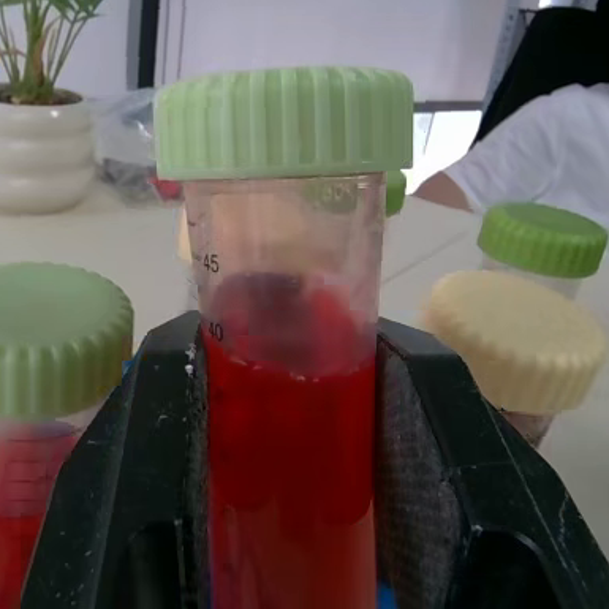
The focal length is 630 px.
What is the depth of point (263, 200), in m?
0.075
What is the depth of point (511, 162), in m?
0.957
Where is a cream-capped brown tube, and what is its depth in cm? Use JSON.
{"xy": [530, 347], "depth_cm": 11.8}
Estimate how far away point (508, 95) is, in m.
1.083
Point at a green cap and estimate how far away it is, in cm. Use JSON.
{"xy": [30, 339], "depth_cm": 9.2}
